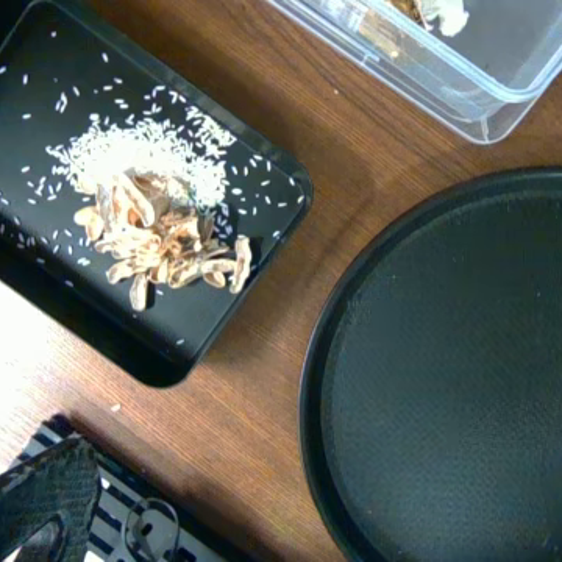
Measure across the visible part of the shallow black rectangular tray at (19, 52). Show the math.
Physical span ≈ 19.7 cm
Edges: (6, 281), (162, 65)
Span in pixels = √((162 − 6)² + (281 − 65)²) = 266 px
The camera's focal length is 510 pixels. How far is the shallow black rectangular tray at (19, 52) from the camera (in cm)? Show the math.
Distance = focal length × physical span ÷ span in pixels = 510 × 19.7 ÷ 266 = 37.8 cm
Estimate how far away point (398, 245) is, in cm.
38.0
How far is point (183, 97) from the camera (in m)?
0.373
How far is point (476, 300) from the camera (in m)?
0.383
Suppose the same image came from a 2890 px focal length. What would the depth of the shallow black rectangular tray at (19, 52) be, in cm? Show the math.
Distance = focal length × physical span ÷ span in pixels = 2890 × 19.7 ÷ 266 = 214.0 cm
